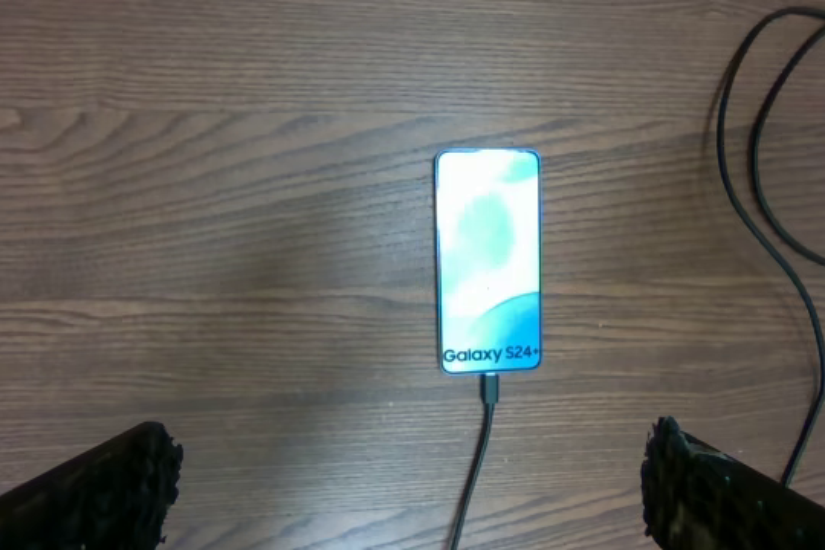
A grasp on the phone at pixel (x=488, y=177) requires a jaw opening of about 7 cm.
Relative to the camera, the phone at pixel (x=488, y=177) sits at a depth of 35 cm.
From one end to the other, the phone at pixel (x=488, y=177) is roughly 16 cm.
